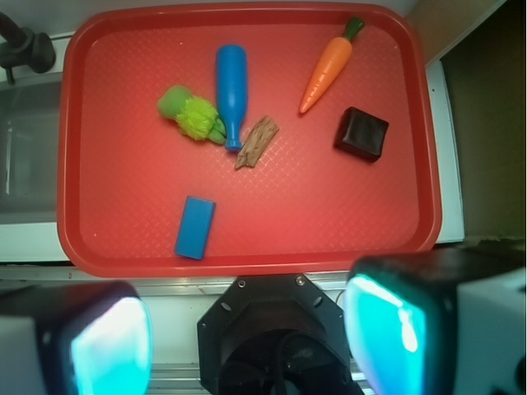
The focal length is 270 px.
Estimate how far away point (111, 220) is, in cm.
27.6
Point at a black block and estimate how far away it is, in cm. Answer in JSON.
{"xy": [361, 134], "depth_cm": 26.9}
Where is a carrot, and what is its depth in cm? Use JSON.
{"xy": [328, 67], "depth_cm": 27.9}
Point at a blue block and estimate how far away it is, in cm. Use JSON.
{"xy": [195, 228], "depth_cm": 26.5}
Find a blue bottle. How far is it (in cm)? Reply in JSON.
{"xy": [232, 91], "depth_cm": 26.7}
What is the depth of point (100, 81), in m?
0.29
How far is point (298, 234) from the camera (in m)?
0.28
